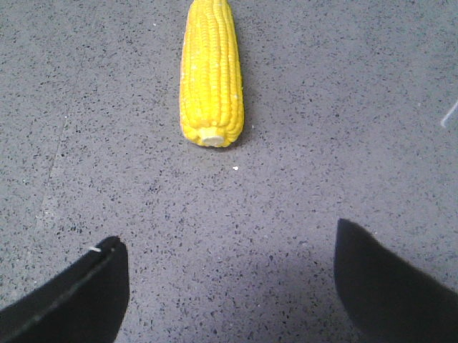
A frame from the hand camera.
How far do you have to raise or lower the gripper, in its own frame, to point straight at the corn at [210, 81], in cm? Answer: up: 3.4 cm
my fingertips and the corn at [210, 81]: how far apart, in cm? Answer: 18.4 cm
